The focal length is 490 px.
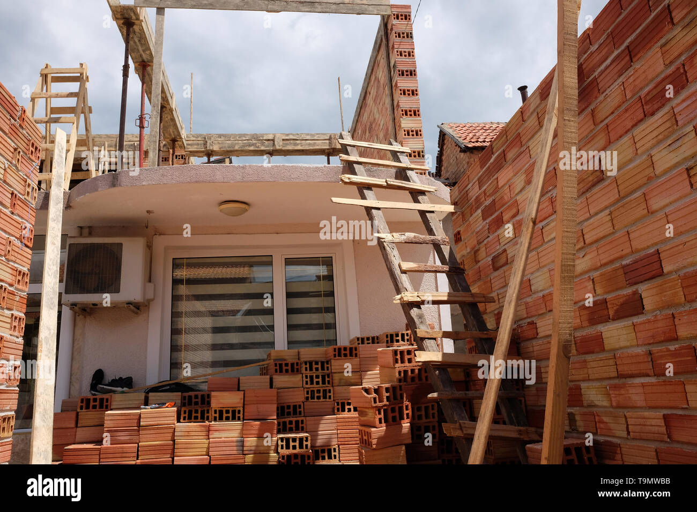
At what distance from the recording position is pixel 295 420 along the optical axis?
562cm

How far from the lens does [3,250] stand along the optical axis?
9.21ft

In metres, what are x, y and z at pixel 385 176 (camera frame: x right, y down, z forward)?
(0.45, -0.97, 5.93)

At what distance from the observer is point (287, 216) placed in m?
7.02

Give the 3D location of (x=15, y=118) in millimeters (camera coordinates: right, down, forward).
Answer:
(-2054, -852, 3004)

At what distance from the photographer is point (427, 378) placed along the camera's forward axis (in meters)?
4.94

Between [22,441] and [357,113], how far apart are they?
28.4 feet

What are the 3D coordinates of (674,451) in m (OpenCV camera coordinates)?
(1.47, 0.88, 2.20)

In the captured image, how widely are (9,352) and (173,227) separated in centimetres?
443

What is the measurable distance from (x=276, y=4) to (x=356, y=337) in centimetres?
510

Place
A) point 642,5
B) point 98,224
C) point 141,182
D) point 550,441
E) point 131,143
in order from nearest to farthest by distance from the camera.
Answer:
point 550,441
point 642,5
point 141,182
point 98,224
point 131,143

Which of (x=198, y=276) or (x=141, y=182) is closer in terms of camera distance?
(x=141, y=182)

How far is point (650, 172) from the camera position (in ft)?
7.69

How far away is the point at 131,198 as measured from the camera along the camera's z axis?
19.7ft

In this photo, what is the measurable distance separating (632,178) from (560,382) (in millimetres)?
1141

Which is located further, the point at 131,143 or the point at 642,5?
the point at 131,143

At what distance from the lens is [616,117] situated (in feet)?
8.48

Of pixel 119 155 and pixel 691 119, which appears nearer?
pixel 691 119

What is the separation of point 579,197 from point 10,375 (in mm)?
3443

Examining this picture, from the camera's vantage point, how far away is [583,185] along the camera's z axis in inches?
111

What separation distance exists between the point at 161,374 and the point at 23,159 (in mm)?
4138

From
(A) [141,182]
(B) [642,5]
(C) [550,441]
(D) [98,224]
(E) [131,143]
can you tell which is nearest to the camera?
(C) [550,441]

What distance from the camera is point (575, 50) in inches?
97.0
